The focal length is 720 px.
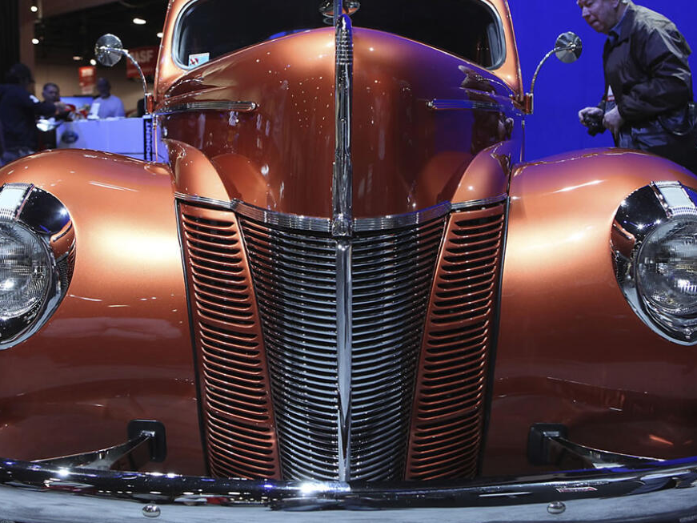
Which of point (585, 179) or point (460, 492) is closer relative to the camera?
point (460, 492)

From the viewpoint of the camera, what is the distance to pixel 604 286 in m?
1.44

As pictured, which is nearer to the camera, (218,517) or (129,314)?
(218,517)

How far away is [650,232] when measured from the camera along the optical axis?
1433 mm

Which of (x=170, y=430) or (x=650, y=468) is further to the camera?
(x=170, y=430)

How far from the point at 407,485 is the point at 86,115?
10.9 m

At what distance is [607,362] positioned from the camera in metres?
1.43

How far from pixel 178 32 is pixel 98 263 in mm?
1335

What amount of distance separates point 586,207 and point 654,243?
6.2 inches

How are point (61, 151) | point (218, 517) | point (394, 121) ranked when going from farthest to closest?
point (61, 151), point (394, 121), point (218, 517)

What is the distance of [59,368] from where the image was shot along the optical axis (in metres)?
1.40

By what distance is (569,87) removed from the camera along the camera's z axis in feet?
19.8

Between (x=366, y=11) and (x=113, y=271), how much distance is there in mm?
1544

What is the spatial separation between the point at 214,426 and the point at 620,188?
0.98m

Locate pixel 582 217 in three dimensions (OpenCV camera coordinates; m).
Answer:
(0.49, -0.09, 1.51)

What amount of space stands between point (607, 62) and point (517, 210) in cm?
183

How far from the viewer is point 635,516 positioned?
1.16 meters

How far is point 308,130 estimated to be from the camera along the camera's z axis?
4.52ft

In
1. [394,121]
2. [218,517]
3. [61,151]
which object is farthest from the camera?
[61,151]

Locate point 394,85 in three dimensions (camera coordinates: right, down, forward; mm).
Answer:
(90, -347, 1410)

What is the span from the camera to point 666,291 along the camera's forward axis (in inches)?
56.2

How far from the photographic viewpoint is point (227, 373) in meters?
1.44

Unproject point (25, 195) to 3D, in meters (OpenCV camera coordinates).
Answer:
(-0.65, -0.13, 1.45)
